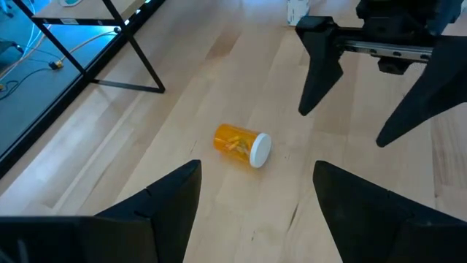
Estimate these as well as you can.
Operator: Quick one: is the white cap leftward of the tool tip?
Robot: no
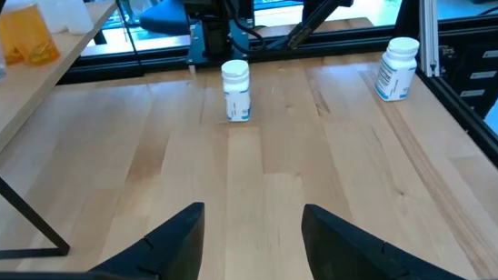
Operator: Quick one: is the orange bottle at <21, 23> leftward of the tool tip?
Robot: yes
